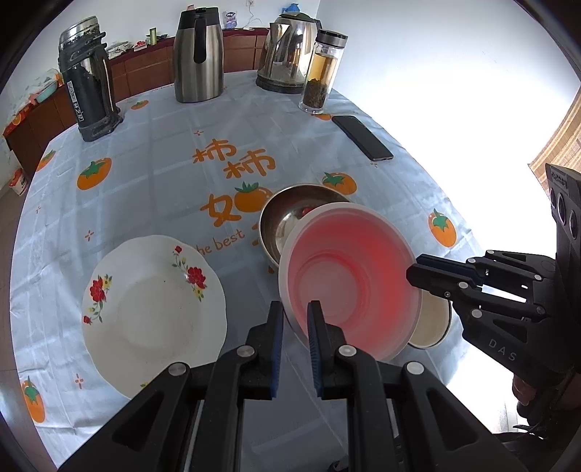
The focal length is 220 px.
* **the counter at (153,174) farther than pixel (370,221) by:** 5.5 in
* **nearer to lens (the steel bowl at (287,211) / pixel (455,156)):** the steel bowl at (287,211)
* **more distant of pixel (293,157) / the floral plate at (153,312):** pixel (293,157)
* **pixel (378,67) depth value:** 46.3 in
* **farther of pixel (404,281) and pixel (131,228):** pixel (131,228)
* **camera-to-pixel (267,272) distance:** 10.6 in
